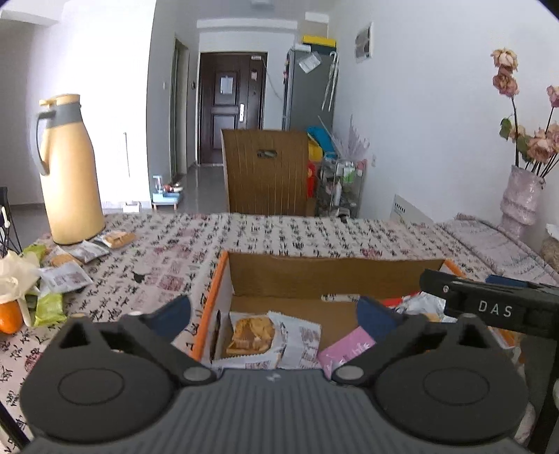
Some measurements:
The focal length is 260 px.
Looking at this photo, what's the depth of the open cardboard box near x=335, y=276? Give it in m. 0.341 meters
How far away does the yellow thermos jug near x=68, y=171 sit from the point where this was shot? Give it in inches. 15.0 inches
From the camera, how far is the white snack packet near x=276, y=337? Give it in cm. 25.0 centimeters
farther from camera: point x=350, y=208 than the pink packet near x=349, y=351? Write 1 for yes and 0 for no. 1
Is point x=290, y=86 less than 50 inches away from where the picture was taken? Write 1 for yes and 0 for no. 0
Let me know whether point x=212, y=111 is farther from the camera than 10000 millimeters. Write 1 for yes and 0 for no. 0
